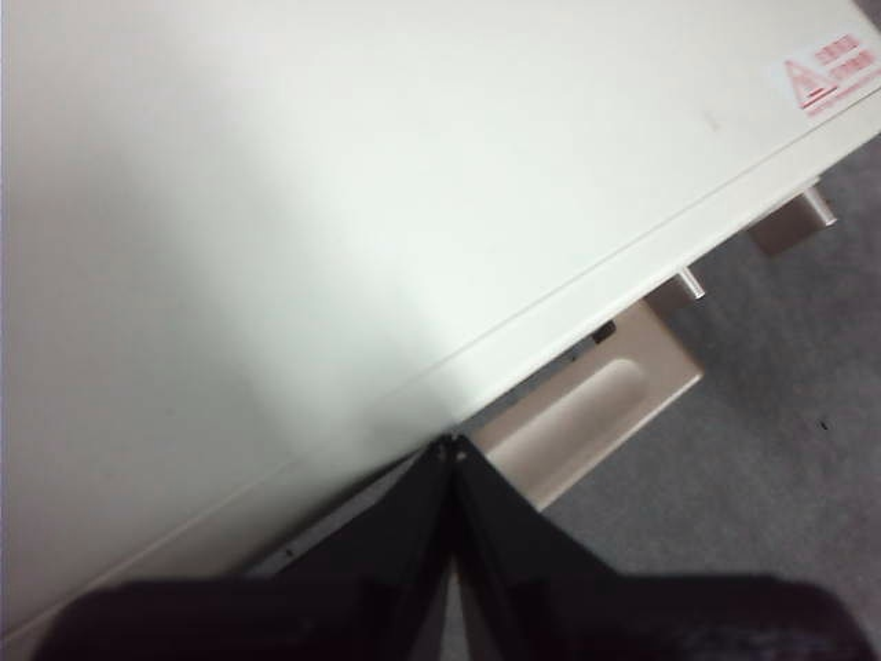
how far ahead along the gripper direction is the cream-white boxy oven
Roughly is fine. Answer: approximately 0.03 m
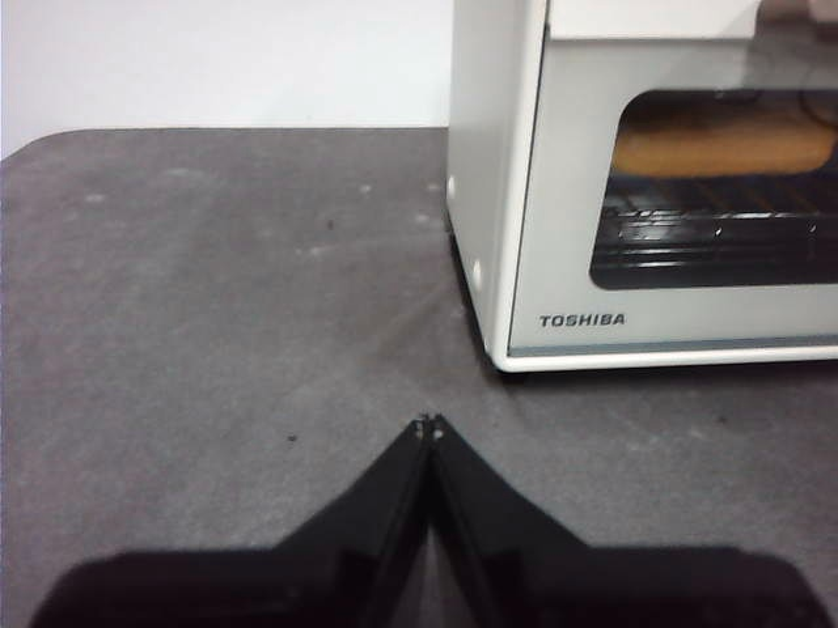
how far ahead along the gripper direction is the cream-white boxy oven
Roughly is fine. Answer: approximately 0.14 m
